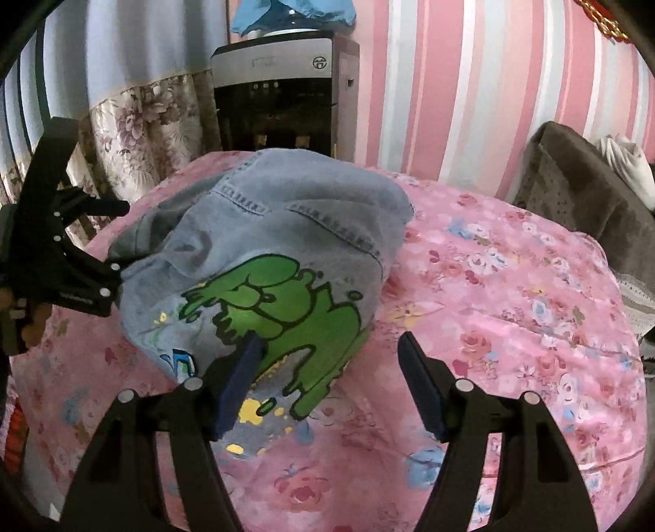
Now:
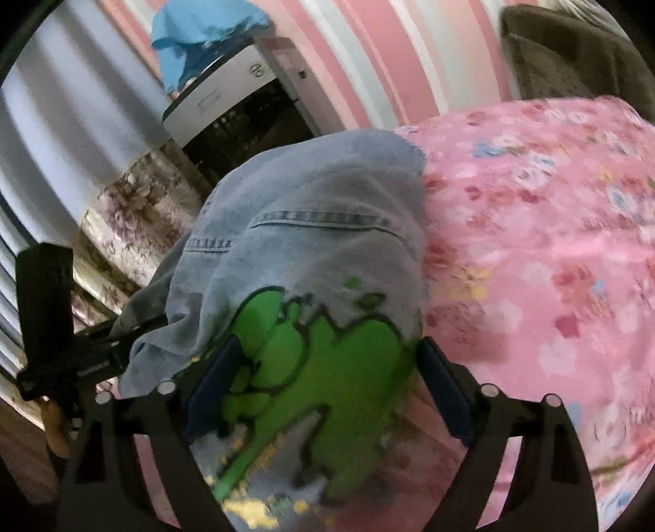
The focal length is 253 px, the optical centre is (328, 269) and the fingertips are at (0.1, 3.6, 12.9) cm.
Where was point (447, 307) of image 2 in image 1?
[385, 323]
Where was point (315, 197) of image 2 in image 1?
[340, 213]
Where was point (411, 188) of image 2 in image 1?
[397, 234]
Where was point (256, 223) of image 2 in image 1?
[292, 208]
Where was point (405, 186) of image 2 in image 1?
[394, 232]
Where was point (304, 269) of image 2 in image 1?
[317, 256]
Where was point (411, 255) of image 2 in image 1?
[381, 280]
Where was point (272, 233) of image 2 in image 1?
[302, 221]
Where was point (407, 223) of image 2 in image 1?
[386, 258]
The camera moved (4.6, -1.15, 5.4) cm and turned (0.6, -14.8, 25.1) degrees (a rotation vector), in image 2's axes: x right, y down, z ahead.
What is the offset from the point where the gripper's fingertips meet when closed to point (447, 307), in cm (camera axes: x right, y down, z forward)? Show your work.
Match in image 1: (385, 323)
Lens distortion: too large to triangulate
Depth by eye ~ 14.5 cm
Right of the camera ~ 7.5 cm
Down from the camera ~ 2.4 cm
Offset = (right, down, depth) - fingertips = (7.5, 2.4, 14.5) - (0.1, 3.6, 12.9) = (7.4, -1.2, 1.6) cm
Between the fingers? no
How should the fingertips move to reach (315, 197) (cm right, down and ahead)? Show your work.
Match in image 1: (340, 213)
Lens distortion: small
Corrected for the turn = (340, 213) rotated by (-0.6, 14.8, -25.1) degrees = (380, 200)
Parallax in x = 380 - 315 = 65 px
Pixels from centre = 380 - 328 = 52 px
Depth = (focal length * move right - pixels from centre * move ahead) / parallax = (253 * 4.6 - 52 * 5.4) / 65 = (1163.8 - 280.8) / 65 = 883 / 65 = 13.6 cm
Right of the camera = (x - centre x) * depth / focal length = (315 - 328) * 13.6 / 253 = -0.7 cm
Down from the camera = (y - centre y) * depth / focal length = (197 - 269) * 13.6 / 253 = -3.9 cm
Offset = (right, down, depth) - fingertips = (-0.7, -3.9, 13.6) - (0.1, 3.6, 12.9) = (-0.8, -7.5, 0.7) cm
Between the fingers? no
